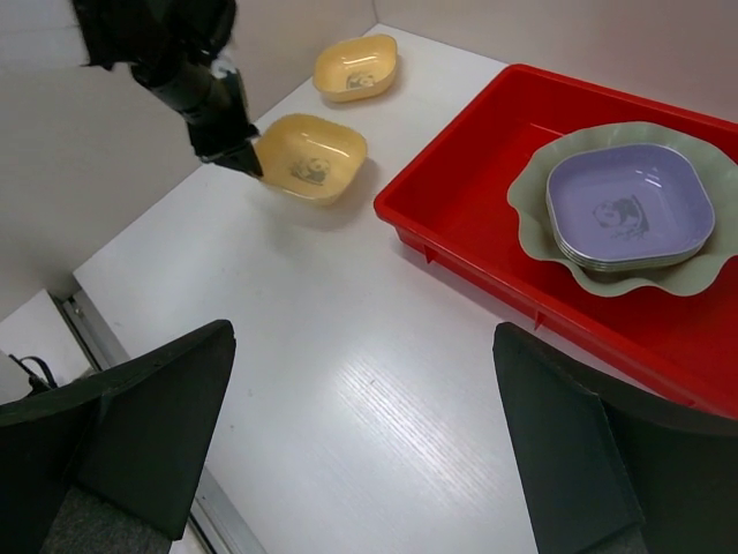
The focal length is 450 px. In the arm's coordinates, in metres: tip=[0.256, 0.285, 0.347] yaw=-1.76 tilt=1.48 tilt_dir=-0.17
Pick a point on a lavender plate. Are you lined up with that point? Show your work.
Lavender plate: at (629, 207)
Going straight down, the gripper lands at: (461, 493)
Error right in the image ≈ 0.211 m
Error up in the image ≈ 0.270 m
Image right, in the arm's axes = (cos(yaw), sin(yaw)) = (cos(-1.76), sin(-1.76)) = (-0.188, -0.982)
Image up, in the arm's axes = (-sin(yaw), cos(yaw)) = (0.982, -0.188)
Move = error right · image right + error up · image up = 0.211 · (-0.188, -0.982) + 0.270 · (0.982, -0.188) = (0.225, -0.258) m
New position = tip + move = (0.256, 0.285) + (0.225, -0.258) = (0.481, 0.027) m
Distance to move = √(0.225² + (-0.258)²) = 0.342 m
Lined up (within 0.02 m)? 0.342 ≥ 0.02, so no
